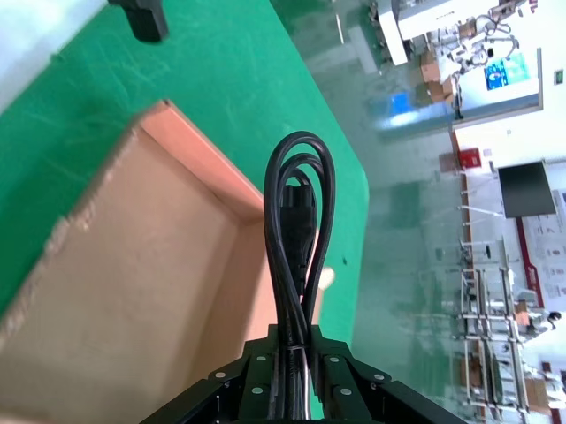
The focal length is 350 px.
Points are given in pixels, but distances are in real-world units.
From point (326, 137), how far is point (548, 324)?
5.123 metres

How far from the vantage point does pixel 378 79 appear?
11.747 feet

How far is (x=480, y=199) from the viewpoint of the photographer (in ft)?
19.033

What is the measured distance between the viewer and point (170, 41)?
1.243ft

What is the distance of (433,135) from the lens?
5326mm

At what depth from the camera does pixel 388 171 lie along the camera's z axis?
3.408m

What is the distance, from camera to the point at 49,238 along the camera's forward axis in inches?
10.01

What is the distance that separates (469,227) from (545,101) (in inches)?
88.88

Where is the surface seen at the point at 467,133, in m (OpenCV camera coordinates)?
(3.282, -1.439, 6.183)

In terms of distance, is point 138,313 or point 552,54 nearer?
point 138,313

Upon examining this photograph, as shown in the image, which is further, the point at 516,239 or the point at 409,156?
the point at 516,239

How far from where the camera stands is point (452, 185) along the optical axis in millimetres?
5809

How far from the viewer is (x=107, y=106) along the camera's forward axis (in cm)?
30.7

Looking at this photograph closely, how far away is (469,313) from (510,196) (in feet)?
7.045

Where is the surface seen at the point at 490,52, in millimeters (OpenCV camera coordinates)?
(3118, -2449, 5196)

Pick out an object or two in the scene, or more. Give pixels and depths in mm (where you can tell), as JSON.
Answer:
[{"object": "box floor", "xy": [133, 266], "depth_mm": 305}, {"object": "cord", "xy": [296, 222]}]

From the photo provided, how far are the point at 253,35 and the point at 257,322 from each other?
40.9 cm

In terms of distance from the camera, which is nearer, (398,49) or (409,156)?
(398,49)
